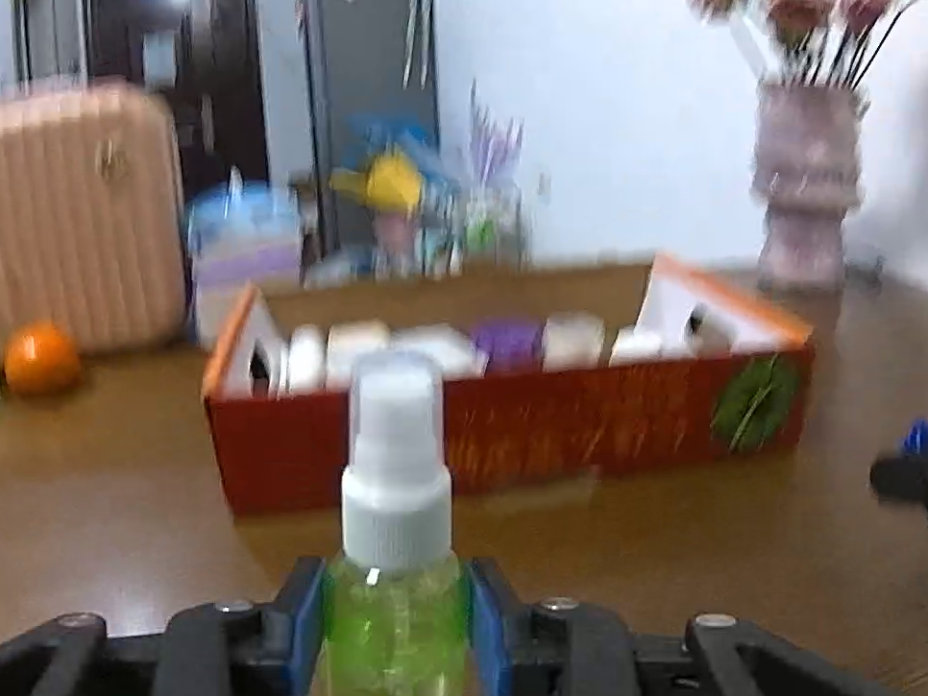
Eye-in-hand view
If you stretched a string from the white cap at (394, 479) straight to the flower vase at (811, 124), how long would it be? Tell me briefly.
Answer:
76 cm
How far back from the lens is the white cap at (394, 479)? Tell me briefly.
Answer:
Its depth is about 12 cm.
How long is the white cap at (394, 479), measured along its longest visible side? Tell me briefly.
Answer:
4 cm or so.
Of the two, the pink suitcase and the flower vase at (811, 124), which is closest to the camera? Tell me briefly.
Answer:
The pink suitcase is closer to the camera.
